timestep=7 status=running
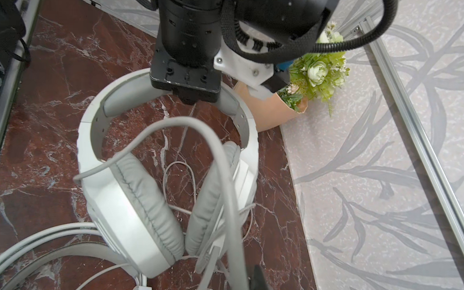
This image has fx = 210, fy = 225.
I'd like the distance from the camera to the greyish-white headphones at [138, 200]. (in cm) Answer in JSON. {"estimate_cm": 16.9}
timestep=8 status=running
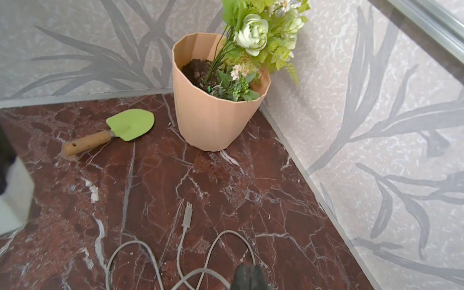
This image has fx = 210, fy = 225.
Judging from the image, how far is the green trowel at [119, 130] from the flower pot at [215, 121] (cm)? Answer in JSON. {"estimate_cm": 22.6}
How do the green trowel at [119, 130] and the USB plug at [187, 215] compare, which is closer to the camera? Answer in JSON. {"estimate": "USB plug"}
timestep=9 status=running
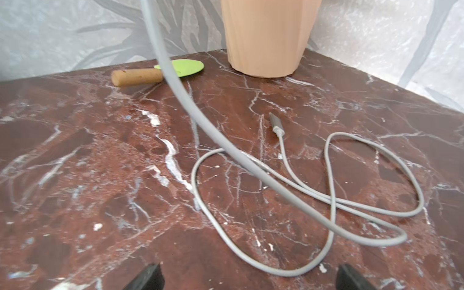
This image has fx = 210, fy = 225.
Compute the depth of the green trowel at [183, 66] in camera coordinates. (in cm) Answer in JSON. {"estimate_cm": 43.3}
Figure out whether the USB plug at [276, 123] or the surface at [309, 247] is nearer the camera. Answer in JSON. {"estimate": "surface at [309, 247]"}
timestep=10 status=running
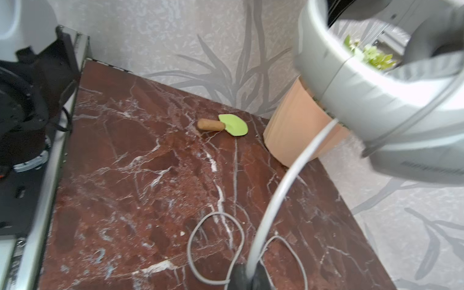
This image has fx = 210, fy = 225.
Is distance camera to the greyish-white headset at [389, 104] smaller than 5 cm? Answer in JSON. {"estimate": false}
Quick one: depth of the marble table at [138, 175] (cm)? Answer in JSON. {"estimate_cm": 33.5}
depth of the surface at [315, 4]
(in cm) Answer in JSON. {"estimate_cm": 16.5}
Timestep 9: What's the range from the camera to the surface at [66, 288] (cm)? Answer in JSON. {"estimate_cm": 14.7}
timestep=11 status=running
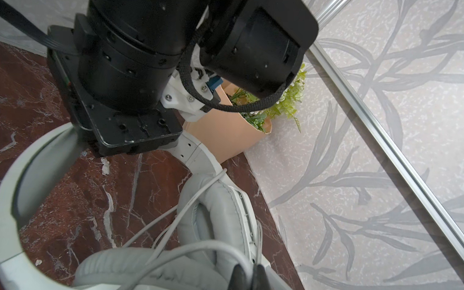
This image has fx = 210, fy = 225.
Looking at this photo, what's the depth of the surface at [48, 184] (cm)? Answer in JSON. {"estimate_cm": 15.8}
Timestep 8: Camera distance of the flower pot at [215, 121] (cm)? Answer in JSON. {"estimate_cm": 40.4}
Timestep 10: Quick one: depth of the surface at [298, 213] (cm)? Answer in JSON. {"estimate_cm": 47.9}
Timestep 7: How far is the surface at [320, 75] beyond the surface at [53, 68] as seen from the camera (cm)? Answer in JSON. {"estimate_cm": 11.8}
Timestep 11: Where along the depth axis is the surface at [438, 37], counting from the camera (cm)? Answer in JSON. {"estimate_cm": 48.7}
